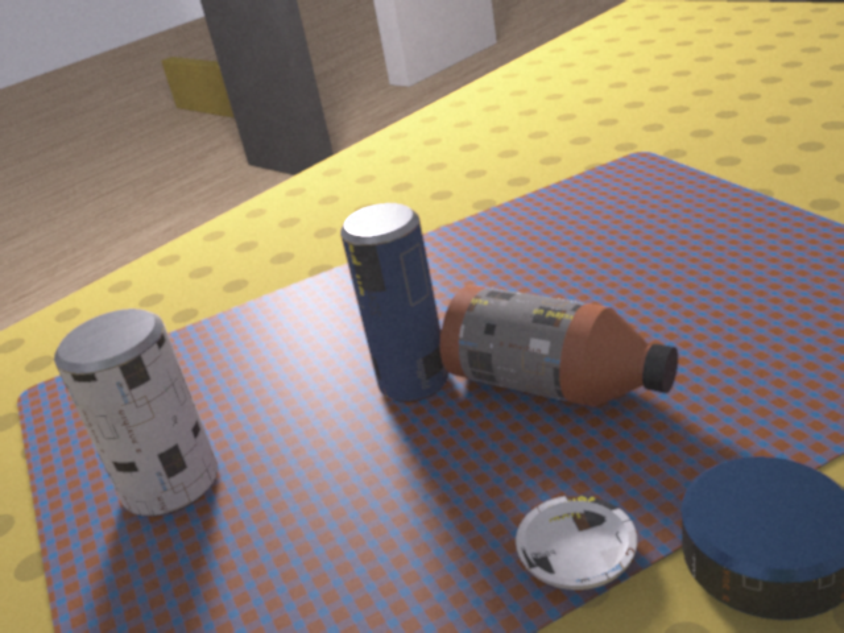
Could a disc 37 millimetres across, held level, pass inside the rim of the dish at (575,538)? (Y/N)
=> Y
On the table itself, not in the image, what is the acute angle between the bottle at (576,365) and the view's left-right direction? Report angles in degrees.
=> 32 deg
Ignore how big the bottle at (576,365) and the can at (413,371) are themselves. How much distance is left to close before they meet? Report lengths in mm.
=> 5 millimetres
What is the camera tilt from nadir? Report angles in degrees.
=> 59 deg
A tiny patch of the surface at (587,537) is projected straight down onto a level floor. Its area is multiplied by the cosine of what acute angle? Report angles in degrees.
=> 0 deg
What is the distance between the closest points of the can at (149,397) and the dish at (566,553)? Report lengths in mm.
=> 211 millimetres
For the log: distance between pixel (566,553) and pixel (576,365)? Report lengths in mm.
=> 121 millimetres
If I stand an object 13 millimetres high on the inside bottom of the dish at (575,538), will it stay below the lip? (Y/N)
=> N
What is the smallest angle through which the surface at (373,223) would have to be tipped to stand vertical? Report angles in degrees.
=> 90 deg
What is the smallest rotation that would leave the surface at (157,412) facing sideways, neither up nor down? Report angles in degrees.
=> 0 deg
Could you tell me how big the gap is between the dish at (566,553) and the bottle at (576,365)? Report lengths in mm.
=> 76 millimetres
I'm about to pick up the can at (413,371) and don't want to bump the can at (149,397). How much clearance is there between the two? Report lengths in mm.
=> 123 millimetres
